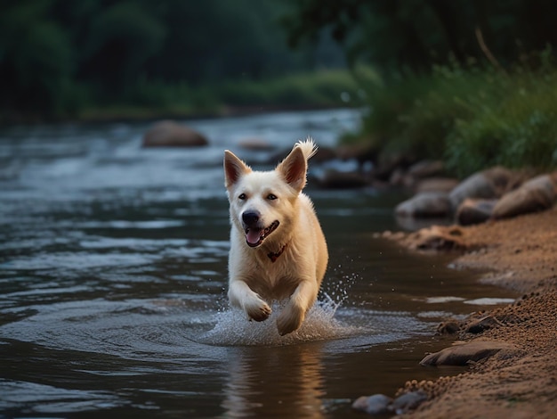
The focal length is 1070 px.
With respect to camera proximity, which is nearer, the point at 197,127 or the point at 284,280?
the point at 284,280

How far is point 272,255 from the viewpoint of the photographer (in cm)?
816

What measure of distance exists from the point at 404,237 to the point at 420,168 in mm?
8054

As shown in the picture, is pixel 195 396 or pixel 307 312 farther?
pixel 307 312

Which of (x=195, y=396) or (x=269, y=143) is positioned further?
(x=269, y=143)

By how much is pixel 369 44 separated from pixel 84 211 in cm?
1508

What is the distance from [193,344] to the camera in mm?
8062

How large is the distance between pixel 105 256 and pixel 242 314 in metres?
4.96

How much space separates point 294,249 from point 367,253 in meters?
4.49

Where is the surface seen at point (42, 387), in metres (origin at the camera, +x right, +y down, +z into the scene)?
(-1.47, 1.10, 6.64)

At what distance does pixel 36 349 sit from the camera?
7.86 metres

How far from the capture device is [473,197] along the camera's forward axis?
15703 mm

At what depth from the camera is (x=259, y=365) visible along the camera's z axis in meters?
7.26

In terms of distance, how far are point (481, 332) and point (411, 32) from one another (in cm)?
2341

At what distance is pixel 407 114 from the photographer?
24.1m

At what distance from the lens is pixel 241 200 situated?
7871 mm

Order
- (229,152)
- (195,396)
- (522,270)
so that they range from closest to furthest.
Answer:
(195,396) < (229,152) < (522,270)

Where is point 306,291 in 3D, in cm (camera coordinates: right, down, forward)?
(21, 61, 796)

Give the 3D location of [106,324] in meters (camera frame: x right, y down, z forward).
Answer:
(-1.43, 0.96, 8.87)

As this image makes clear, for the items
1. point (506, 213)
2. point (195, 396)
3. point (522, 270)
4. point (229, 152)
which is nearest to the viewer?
point (195, 396)

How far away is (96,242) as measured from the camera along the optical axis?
562 inches

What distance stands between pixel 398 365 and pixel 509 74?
14.7 metres

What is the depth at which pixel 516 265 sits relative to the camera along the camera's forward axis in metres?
10.8
